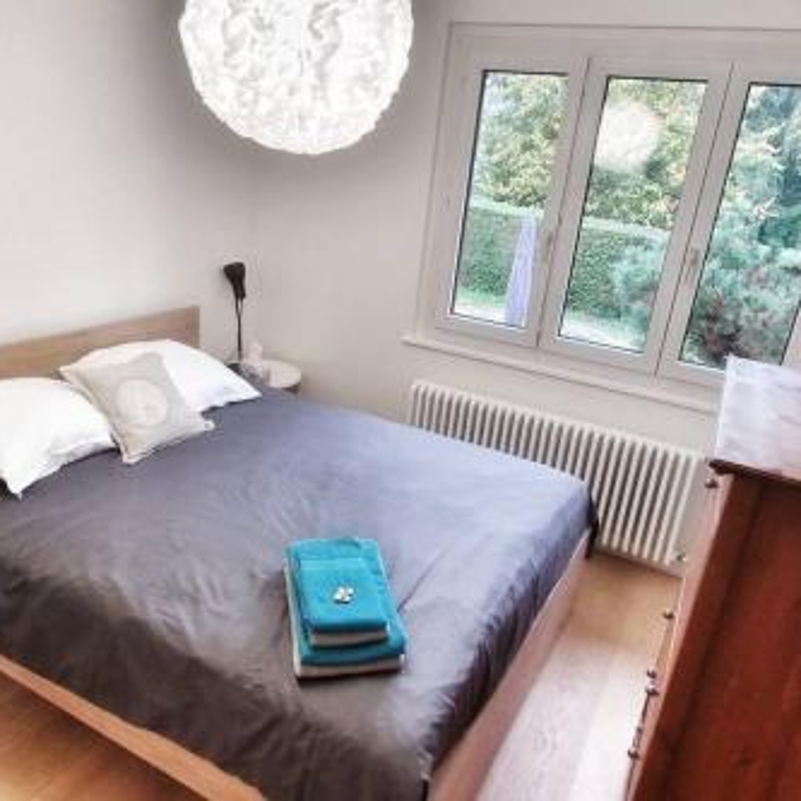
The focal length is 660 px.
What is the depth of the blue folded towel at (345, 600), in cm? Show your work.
Endpoints: (345, 538), (345, 676)
Real span ~ 31.7 cm
Apparent span = 676 - 538 = 138 px
Distance from the camera = focal length * real span / apparent span = 660 * 31.7 / 138 = 151.6 cm
